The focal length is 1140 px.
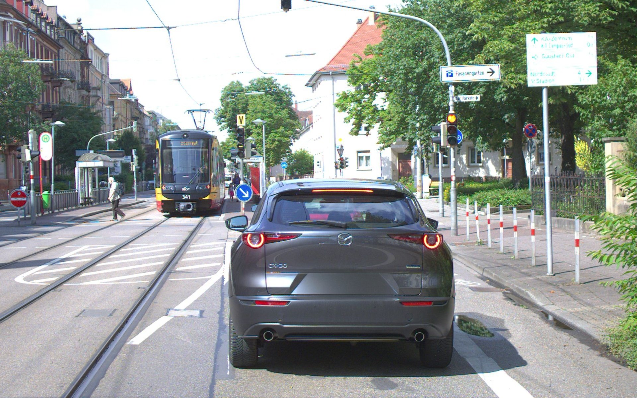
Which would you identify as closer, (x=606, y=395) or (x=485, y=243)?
(x=606, y=395)

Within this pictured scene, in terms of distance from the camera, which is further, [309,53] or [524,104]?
[309,53]

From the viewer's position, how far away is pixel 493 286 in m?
16.7

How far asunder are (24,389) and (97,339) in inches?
98.5

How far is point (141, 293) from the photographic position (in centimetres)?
1507

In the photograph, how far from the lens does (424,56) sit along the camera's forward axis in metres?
51.5

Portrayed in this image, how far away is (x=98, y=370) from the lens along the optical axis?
29.8 ft

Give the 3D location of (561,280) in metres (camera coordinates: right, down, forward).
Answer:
(3.48, 1.21, 16.15)

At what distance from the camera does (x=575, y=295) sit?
14529mm

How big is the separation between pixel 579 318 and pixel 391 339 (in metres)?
5.05

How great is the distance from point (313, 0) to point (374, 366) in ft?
66.9

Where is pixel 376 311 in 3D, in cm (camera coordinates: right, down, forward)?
(44, 86, 838)

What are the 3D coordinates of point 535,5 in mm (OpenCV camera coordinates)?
(8028, -6877, 41544)

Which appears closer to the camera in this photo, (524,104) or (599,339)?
(599,339)

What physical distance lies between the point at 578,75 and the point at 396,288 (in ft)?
29.1

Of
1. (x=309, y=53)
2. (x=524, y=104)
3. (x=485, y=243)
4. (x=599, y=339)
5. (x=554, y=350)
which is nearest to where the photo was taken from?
(x=554, y=350)

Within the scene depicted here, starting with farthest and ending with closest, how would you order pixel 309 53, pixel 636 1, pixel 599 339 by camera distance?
pixel 309 53, pixel 636 1, pixel 599 339

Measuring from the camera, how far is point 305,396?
813cm

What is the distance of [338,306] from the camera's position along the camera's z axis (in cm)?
843

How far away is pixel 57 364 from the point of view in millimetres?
9357

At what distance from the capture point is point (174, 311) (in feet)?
42.7

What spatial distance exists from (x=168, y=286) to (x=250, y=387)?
299 inches

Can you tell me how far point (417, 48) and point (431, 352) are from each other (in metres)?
40.3
